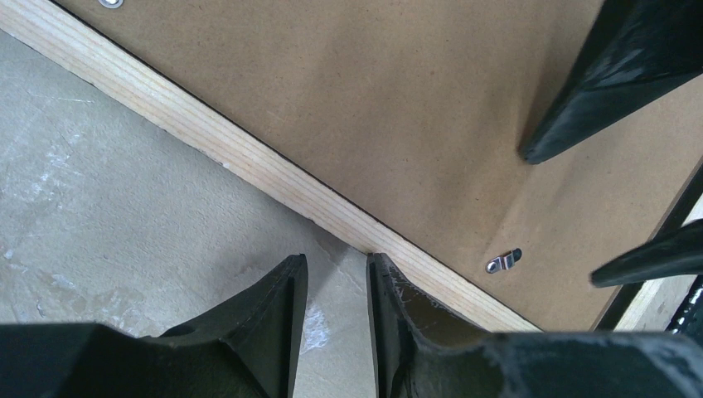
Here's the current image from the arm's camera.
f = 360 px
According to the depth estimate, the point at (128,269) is 13.8cm from the camera.
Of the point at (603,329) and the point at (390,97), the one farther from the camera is the point at (603,329).
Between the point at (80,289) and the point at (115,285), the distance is 1.2cm.
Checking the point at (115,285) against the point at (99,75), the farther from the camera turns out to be the point at (115,285).
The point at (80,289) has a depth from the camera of 13.5cm.
